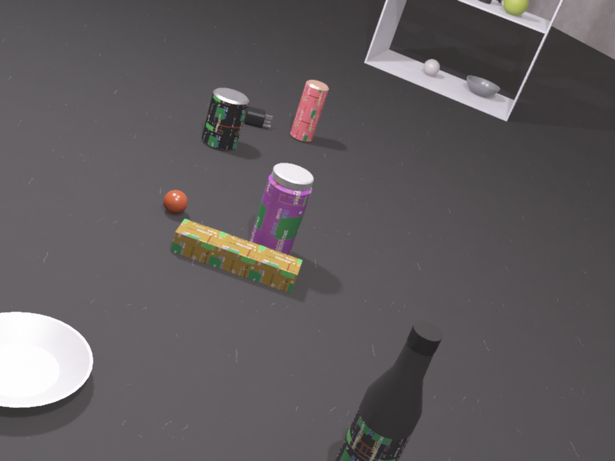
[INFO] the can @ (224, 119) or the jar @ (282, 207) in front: jar
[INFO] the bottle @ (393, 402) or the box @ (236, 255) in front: bottle
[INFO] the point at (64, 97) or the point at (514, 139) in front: point at (64, 97)
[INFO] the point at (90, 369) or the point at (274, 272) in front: point at (90, 369)
